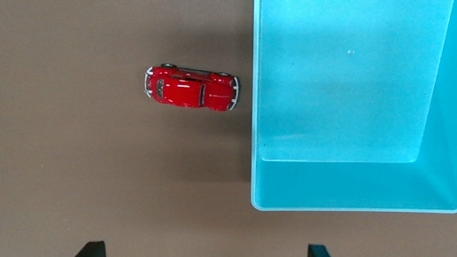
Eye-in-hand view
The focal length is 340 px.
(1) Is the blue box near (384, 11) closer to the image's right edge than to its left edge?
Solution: yes
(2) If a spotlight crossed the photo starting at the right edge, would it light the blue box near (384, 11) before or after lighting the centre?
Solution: before
